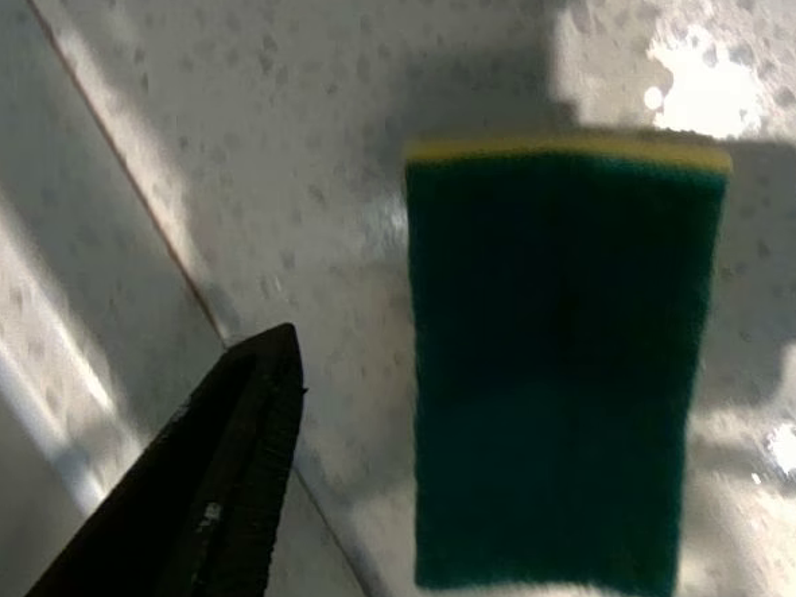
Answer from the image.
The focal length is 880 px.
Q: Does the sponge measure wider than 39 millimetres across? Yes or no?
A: Yes
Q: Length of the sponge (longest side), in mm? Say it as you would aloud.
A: Ninety-five millimetres
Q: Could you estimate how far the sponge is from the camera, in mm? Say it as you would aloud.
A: One hundred sixty-six millimetres
